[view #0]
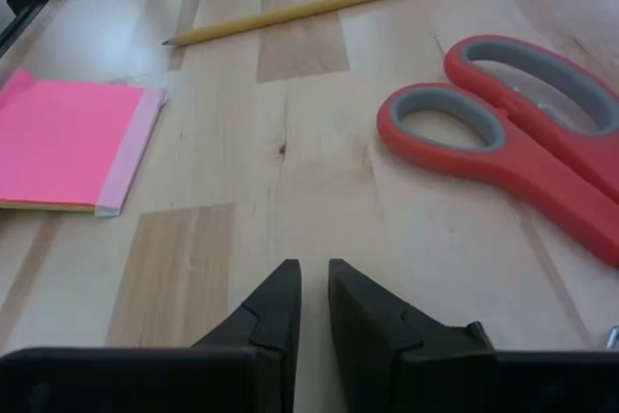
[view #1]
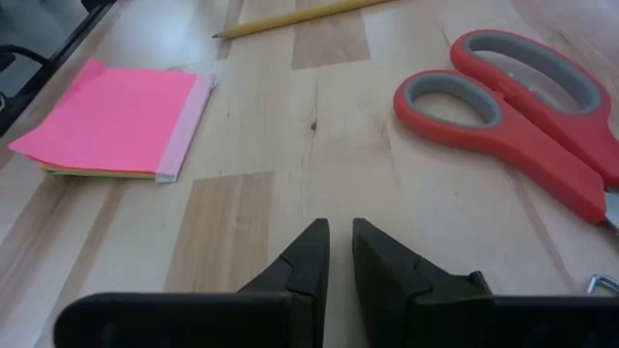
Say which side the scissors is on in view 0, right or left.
right
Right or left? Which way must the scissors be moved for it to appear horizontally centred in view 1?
left
